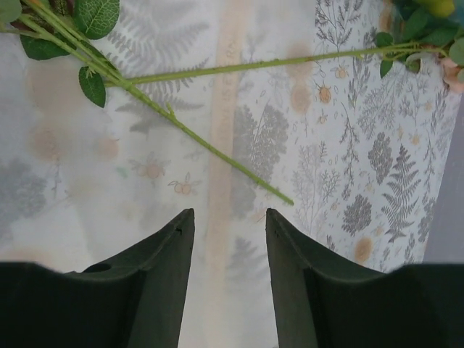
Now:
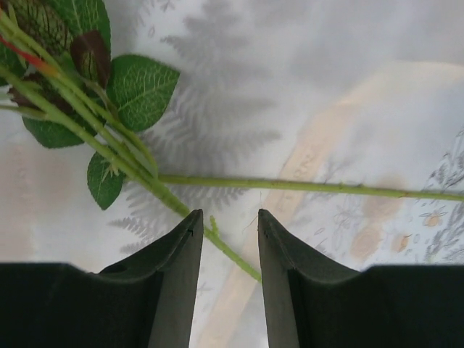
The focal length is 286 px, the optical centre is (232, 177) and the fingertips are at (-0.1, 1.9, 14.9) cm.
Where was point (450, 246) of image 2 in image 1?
[364, 92]
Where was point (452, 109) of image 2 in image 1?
out of view
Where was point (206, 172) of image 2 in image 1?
[168, 60]
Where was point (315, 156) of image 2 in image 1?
[235, 39]
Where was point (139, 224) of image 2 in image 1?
[136, 108]
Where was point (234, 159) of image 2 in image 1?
[184, 47]
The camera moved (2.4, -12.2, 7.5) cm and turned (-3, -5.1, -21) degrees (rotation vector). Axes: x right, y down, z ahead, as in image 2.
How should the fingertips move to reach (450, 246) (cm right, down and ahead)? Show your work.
Same point in image 1: (364, 92)
Lens distortion: small
With the camera's turn undone = (364, 92) rotated by (3, 5.1, 21) degrees = (424, 133)
Disparity in y = 133 - 246 = -113 px
Pixels from centre = 133 - 177 = -44 px
Depth = (focal length × move down - pixels from centre × move ahead) / disparity = (286 × (-12.2) - (-44) × 7.5) / (-113) = (-3489.2 - (-330)) / (-113) = -3159.2 / (-113) = 28.0 cm
Right of the camera ≈ 21.7 cm
Down from the camera ≈ 6.9 cm
Offset = (right, down, depth) - fingertips = (21.7, 6.9, 28.0) - (-0.1, 1.9, 14.9) = (21.8, 5.0, 13.1) cm
Between the fingers? no
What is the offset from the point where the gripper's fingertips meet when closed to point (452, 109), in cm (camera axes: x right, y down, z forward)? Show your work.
Same point in image 1: out of view, so can't triangulate
Depth by eye ≈ 21.3 cm
Right of the camera ≈ 16.7 cm
Down from the camera ≈ -5.1 cm
Offset = (right, down, depth) - fingertips = (16.7, -5.1, 21.3) - (-0.1, 1.9, 14.9) = (16.8, -7.0, 6.4) cm
Between the fingers? no
